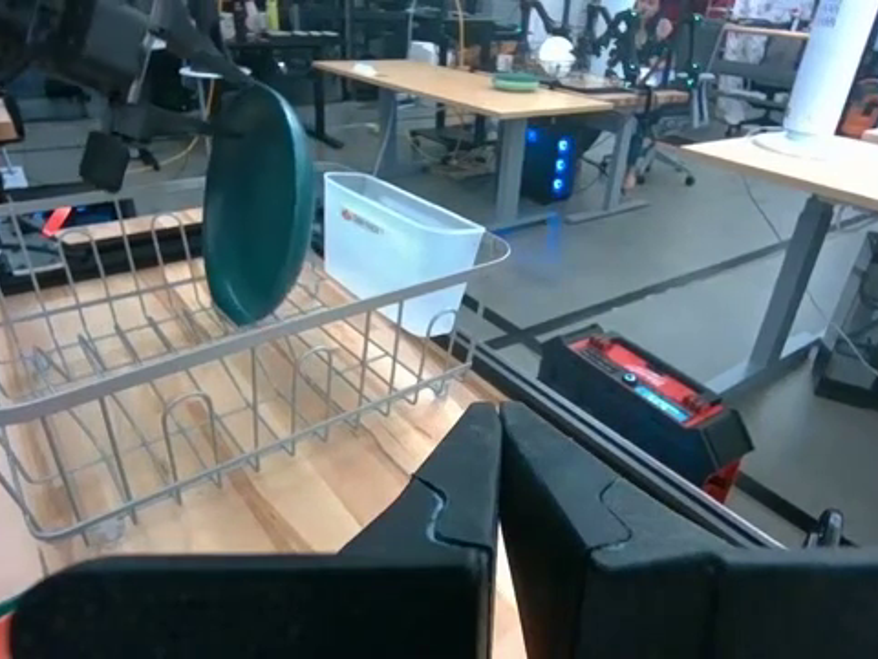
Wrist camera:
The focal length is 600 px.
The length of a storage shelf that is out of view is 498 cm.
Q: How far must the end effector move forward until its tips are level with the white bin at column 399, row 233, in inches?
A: The remaining forward travel before the fingers are even with the white bin at column 399, row 233 is 15.7 inches.
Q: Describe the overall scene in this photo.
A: A robot gripper is in the foreground over a wooden tabletop, with a wire rack and a dark green plate on the left. Behind it is a busy workshop or lab with desks, chairs, computer equipment and a grey floor.
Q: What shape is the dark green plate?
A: The dark green plate is round.
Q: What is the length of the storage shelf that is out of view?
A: 498 cm
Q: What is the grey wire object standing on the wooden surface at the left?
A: A dish rack
